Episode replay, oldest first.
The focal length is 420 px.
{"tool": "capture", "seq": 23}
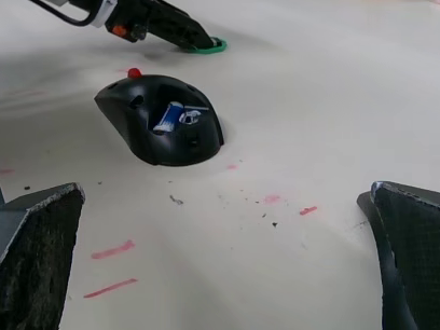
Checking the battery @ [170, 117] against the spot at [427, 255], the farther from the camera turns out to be the battery @ [170, 117].
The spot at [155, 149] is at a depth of 25 cm.
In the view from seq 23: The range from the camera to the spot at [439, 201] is 8 cm.
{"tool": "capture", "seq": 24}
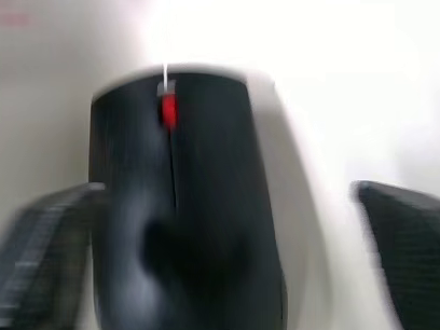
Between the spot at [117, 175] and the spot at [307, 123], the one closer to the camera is the spot at [117, 175].
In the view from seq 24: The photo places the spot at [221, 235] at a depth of 12 cm.
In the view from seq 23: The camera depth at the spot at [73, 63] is 39 cm.
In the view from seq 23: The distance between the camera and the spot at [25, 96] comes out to 33 cm.
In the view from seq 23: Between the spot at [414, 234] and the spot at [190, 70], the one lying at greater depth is the spot at [190, 70].
